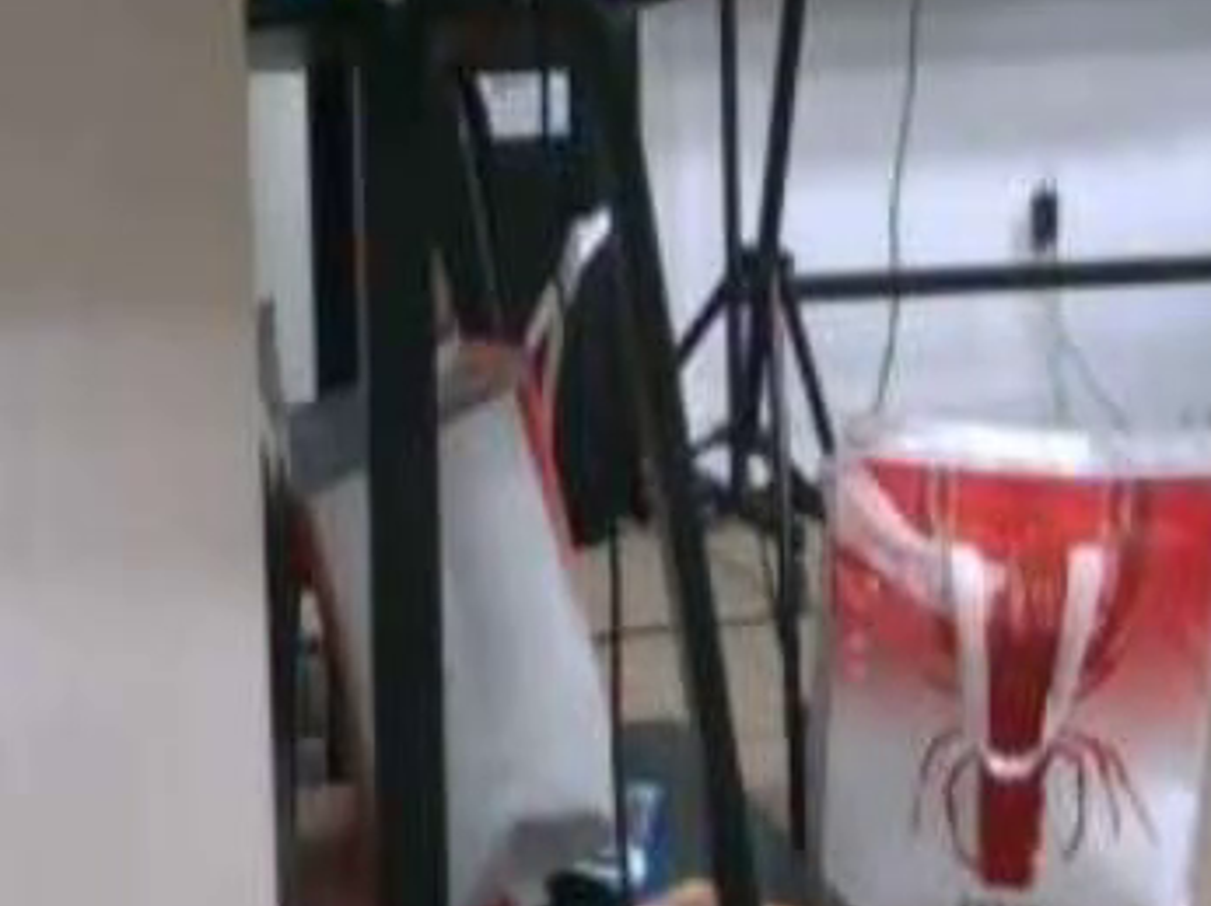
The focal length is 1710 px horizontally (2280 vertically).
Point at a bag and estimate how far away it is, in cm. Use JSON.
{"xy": [1023, 585], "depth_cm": 130.7}
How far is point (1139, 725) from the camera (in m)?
1.309
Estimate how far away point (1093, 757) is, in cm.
131.2
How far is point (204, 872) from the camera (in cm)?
85.1
